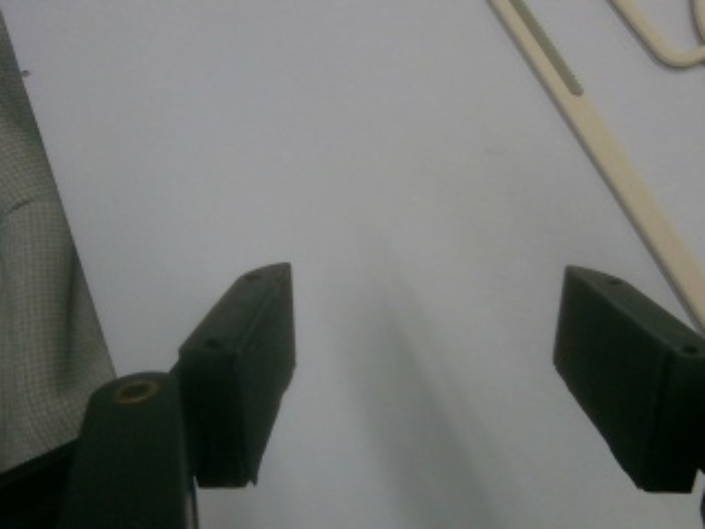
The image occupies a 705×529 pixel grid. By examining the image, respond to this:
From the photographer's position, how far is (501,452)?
0.15 meters

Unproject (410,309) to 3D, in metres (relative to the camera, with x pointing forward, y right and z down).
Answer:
(0.166, 0.021, 0.016)

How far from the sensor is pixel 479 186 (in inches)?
7.16

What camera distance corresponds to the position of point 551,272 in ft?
0.56

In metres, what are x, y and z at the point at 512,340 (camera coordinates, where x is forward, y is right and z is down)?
(0.162, 0.055, 0.026)

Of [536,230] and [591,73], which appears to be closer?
[536,230]

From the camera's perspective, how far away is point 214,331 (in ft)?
0.25

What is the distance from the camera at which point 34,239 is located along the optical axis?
0.22 metres

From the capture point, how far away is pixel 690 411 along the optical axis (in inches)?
2.62

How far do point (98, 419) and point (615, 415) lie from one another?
78 millimetres

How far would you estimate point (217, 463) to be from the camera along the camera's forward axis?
72mm

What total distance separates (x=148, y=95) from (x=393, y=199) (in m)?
0.11

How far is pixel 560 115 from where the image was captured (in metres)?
0.19

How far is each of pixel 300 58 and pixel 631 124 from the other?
0.14 metres

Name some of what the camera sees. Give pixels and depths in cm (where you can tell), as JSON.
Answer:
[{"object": "flat cream hanger", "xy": [657, 223]}, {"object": "white table", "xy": [358, 166], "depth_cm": 18.5}]

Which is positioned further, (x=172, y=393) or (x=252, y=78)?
(x=252, y=78)

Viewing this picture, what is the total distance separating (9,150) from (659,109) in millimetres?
292

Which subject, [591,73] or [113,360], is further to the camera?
[591,73]
